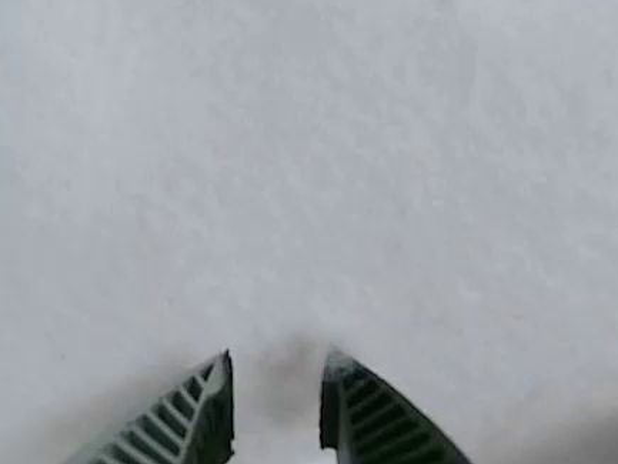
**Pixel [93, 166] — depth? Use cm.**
13 cm

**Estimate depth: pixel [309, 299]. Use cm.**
13 cm

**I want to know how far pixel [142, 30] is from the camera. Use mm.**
127 mm

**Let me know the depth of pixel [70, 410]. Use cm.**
13 cm

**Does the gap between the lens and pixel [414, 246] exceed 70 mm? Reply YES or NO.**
YES

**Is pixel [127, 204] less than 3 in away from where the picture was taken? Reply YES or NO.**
NO

